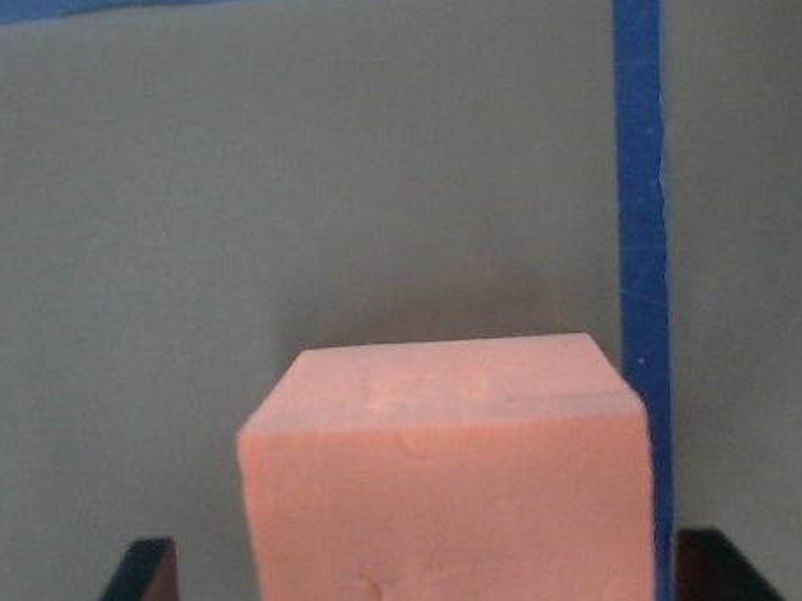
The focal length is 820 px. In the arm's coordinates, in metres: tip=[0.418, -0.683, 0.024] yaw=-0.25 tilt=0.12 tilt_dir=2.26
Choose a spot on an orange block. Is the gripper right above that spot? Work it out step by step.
Orange block: pixel (448, 494)
Going straight down, the gripper lands at: (420, 553)
Error right in the picture ≈ 0.006 m
Error up in the picture ≈ 0.024 m
Picture right, in the arm's axes = (cos(yaw), sin(yaw)) = (cos(-0.25), sin(-0.25)) = (0.969, -0.247)
Picture up, in the arm's axes = (-sin(yaw), cos(yaw)) = (0.247, 0.969)
Move = error right × picture right + error up × picture up = 0.006 × (0.969, -0.247) + 0.024 × (0.247, 0.969) = (0.012, 0.022) m
Goal = tip + move = (0.418, -0.683) + (0.012, 0.022) = (0.430, -0.661) m
Distance to move = √(0.012² + 0.022²) = 0.025 m
Lined up (within 0.02 m)? 0.025 ≥ 0.02, so no
